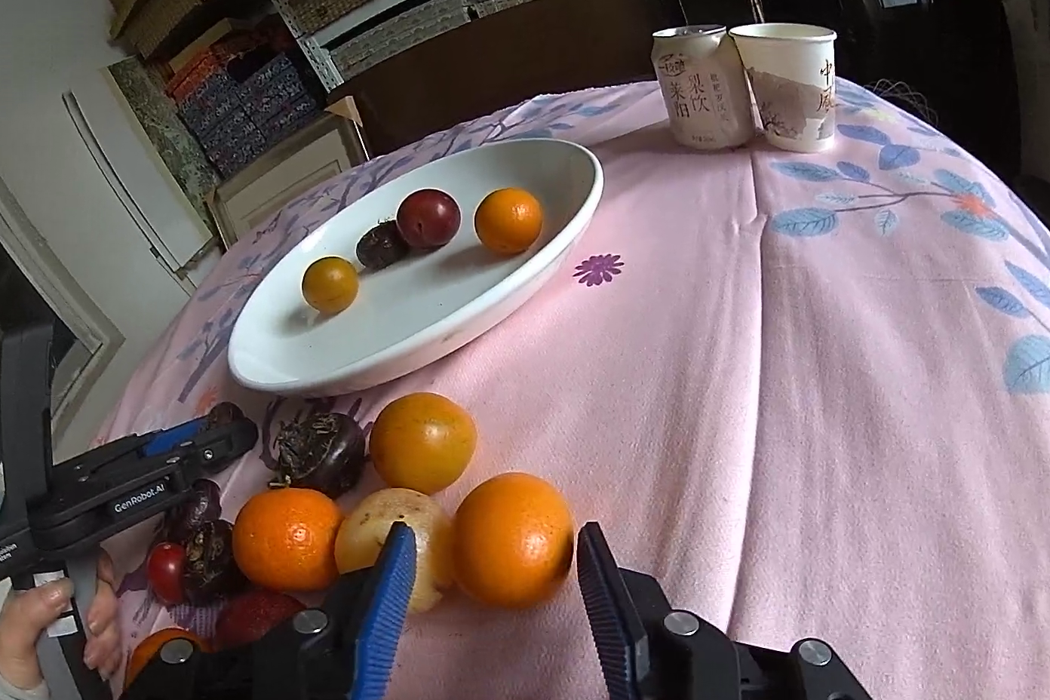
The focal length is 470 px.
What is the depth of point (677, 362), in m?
0.164
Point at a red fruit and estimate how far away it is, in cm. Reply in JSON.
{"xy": [429, 215], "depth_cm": 26.6}
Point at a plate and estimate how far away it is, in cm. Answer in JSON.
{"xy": [417, 310], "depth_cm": 24.7}
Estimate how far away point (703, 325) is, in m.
0.170
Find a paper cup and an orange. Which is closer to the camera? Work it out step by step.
Paper cup: pixel (778, 72), depth ≈ 18.2 cm
Orange: pixel (514, 528), depth ≈ 11.8 cm
Depths: 11.8 < 18.2
Answer: orange
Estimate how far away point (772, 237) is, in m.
0.182
